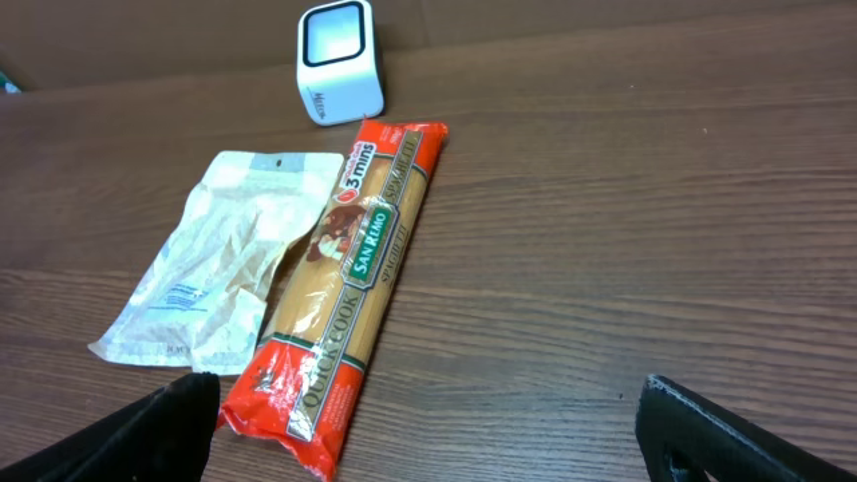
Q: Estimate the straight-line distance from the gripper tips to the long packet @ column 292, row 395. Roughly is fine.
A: Around 20cm.
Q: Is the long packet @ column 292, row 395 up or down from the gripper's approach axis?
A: Down.
